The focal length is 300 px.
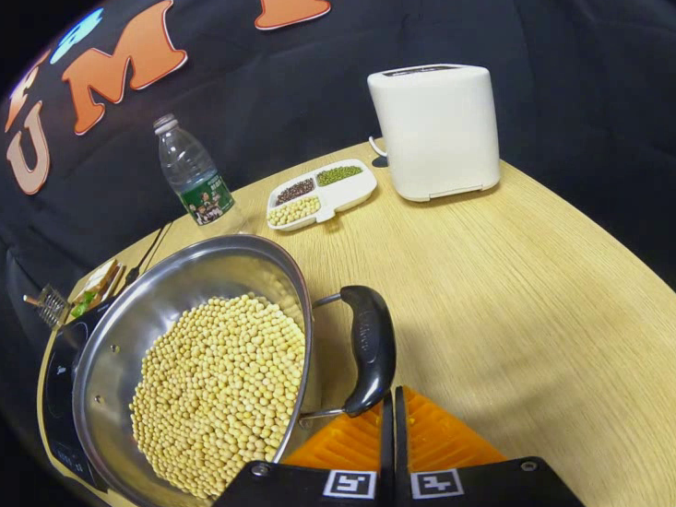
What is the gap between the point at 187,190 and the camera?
284 mm

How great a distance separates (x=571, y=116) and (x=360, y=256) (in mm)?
597

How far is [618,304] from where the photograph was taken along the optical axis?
4.91 inches

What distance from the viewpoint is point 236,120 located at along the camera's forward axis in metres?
0.511

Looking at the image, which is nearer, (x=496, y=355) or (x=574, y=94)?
(x=496, y=355)

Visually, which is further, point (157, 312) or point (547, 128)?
point (547, 128)

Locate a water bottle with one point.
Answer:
(190, 171)

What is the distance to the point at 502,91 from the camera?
466 millimetres

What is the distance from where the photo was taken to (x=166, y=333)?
25.7 cm

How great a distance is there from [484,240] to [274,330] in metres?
0.190

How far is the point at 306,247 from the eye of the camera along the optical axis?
30.1 cm

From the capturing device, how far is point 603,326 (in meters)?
0.120

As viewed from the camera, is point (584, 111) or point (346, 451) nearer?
point (346, 451)

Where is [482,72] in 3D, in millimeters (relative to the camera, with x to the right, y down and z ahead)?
(113, -180, 181)

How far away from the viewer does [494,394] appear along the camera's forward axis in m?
0.125

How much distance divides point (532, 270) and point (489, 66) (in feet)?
1.828

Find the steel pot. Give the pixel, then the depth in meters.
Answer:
[195, 377], 0.204 meters

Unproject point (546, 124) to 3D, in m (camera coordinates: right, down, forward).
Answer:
(0.455, -0.348, 0.479)

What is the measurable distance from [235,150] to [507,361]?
1.994 ft

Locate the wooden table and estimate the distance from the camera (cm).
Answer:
[536,293], 16.3 cm
